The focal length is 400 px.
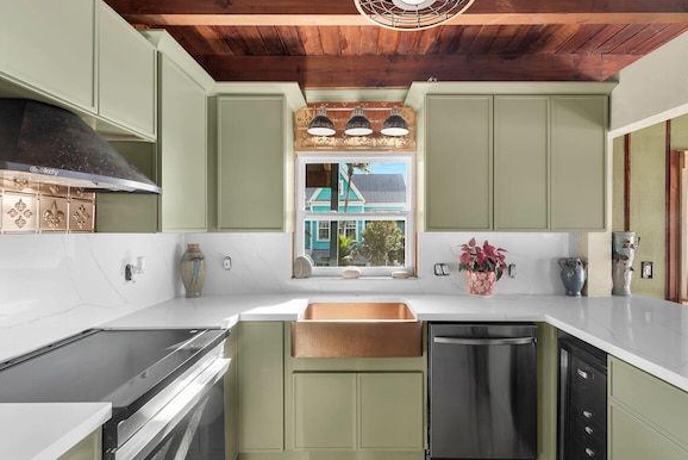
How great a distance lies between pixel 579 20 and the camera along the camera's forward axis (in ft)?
6.58

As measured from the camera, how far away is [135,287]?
2.27 meters

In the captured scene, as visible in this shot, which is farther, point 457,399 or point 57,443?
point 457,399

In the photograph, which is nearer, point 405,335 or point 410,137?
point 405,335

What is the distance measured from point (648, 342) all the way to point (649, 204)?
1.61 m

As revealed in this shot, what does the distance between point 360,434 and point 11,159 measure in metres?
2.02

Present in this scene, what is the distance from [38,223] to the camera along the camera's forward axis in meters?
1.60

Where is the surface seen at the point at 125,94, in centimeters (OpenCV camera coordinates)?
(-90, -56, 167)

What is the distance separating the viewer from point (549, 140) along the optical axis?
2.52 metres

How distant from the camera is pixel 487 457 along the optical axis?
2.15 metres

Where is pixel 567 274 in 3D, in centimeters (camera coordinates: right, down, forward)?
(152, 30, 269)

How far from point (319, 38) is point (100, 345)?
6.75 feet

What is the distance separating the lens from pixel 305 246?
304cm

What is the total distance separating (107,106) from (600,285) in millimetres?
2960

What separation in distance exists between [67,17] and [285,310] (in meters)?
1.63

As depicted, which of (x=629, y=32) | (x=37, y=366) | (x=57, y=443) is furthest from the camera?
(x=629, y=32)

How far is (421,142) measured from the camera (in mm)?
2672

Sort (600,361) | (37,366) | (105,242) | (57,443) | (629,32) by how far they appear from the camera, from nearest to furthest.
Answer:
(57,443), (37,366), (600,361), (105,242), (629,32)

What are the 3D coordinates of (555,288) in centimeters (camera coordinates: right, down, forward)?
(151, 42, 282)

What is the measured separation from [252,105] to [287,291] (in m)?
1.29

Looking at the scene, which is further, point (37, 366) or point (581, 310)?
point (581, 310)

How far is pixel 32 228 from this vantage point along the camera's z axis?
1.57m

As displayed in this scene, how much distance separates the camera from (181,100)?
2161mm
